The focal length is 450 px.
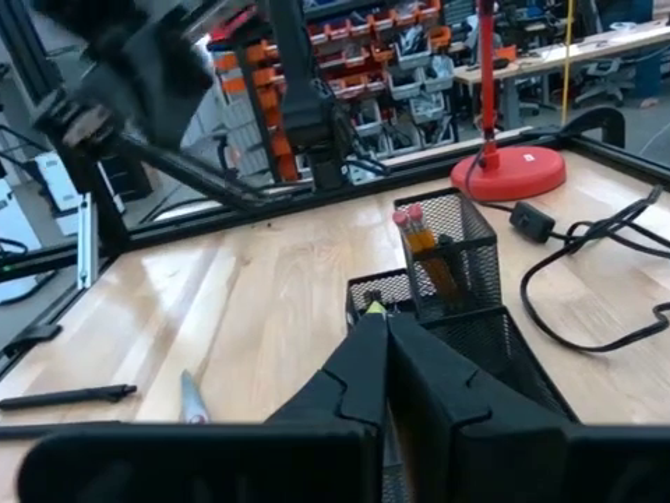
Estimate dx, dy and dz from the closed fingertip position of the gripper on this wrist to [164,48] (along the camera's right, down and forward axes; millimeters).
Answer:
(-126, -155, 195)

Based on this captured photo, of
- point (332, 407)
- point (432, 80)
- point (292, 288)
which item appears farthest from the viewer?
point (432, 80)

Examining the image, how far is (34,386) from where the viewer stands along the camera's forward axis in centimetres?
42.6

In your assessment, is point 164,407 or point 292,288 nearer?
point 164,407

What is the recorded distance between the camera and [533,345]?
33.0 centimetres

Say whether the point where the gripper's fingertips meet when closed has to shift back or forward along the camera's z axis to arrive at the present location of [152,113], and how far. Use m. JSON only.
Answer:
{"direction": "forward", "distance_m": 0.187}

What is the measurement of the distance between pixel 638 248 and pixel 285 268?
356mm

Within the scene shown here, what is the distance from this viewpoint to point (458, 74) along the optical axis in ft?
6.900

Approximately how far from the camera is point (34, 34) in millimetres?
593

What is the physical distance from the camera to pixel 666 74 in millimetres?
3433

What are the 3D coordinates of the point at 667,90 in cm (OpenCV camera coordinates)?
(260.2, -125.9, 348.3)

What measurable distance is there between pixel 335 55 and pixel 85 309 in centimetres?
175.1

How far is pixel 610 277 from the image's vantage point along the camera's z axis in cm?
38.0

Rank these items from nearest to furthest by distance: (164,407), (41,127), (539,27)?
(41,127), (164,407), (539,27)

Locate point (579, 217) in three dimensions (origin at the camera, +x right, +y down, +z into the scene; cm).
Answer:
(26.5, -3.7, 48.4)

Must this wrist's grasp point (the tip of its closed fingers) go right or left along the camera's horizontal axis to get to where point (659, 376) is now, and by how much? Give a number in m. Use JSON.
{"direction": "right", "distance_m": 0.194}

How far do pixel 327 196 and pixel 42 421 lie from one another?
0.454m

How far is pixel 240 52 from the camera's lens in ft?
7.391

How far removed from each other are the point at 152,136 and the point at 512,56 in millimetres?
2289

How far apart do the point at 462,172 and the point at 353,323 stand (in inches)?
13.36

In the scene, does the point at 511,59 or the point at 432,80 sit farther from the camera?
the point at 511,59

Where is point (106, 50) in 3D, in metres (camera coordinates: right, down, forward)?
(-0.151, -0.132, 0.299)

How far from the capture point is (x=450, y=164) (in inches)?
26.89

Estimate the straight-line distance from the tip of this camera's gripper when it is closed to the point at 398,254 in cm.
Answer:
39.9

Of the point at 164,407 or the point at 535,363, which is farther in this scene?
the point at 164,407

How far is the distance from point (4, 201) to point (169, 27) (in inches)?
117.11

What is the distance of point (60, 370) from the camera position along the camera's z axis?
0.441 metres
